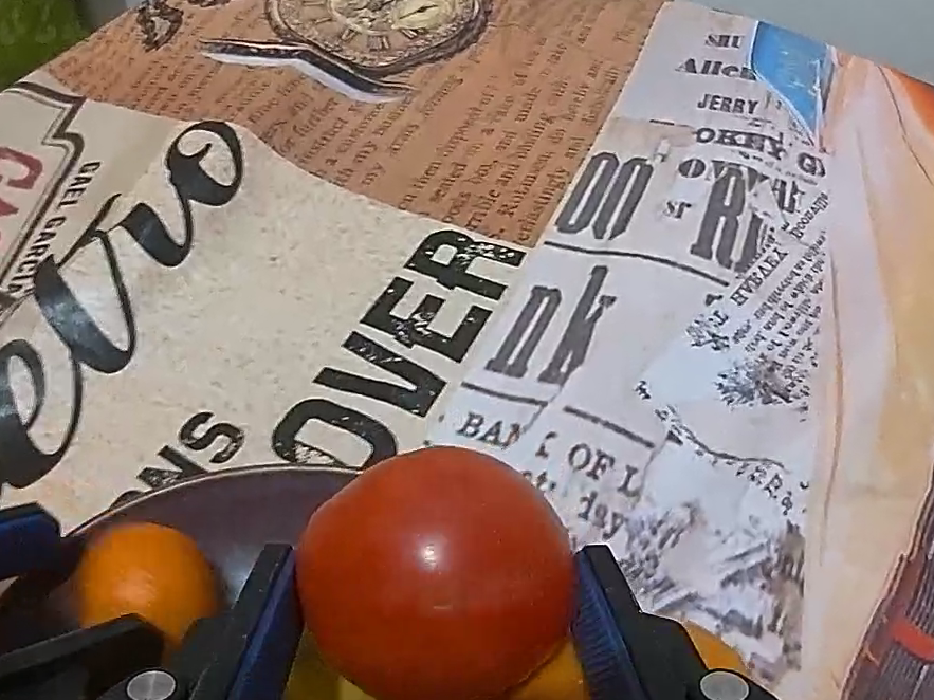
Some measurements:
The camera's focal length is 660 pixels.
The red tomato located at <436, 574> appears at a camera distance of 99 mm.
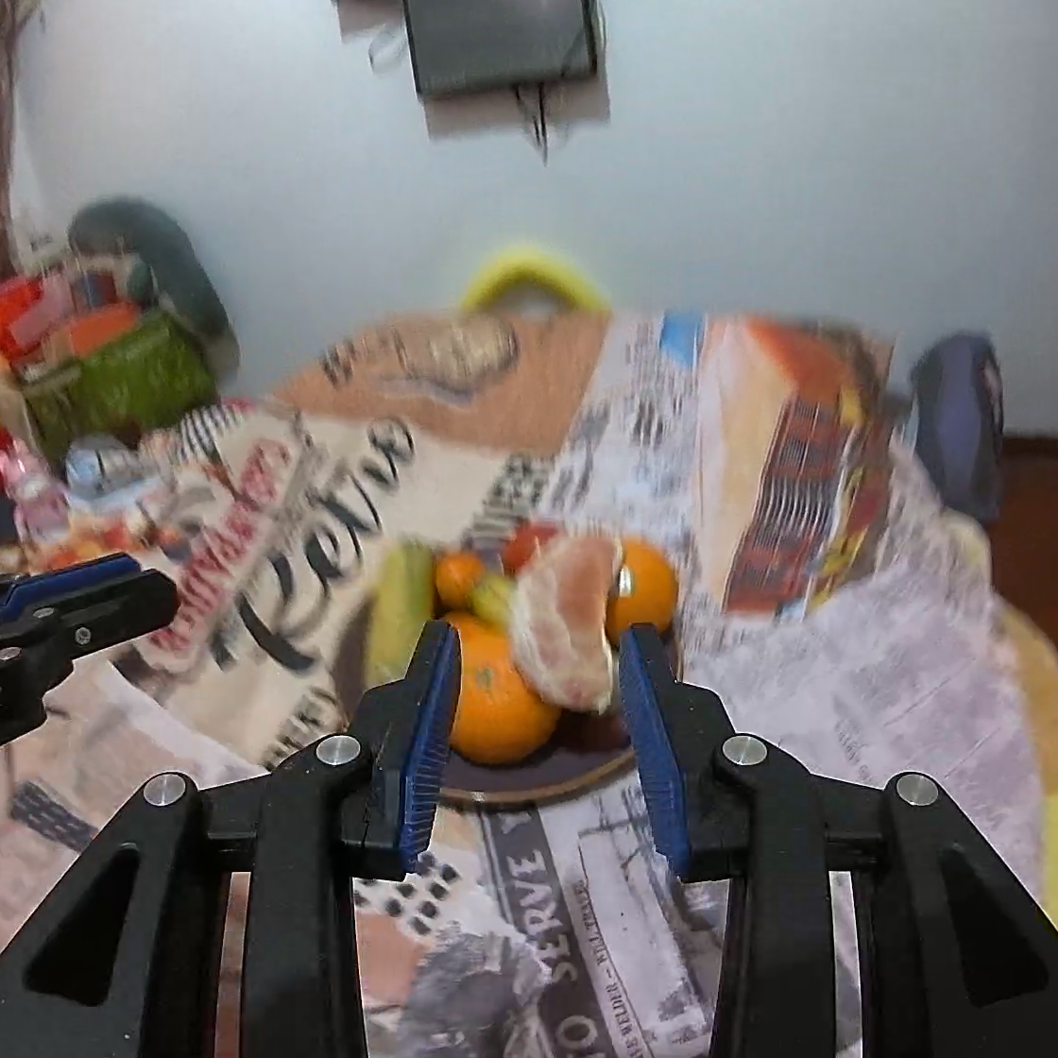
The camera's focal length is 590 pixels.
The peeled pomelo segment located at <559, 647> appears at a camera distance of 250 mm.
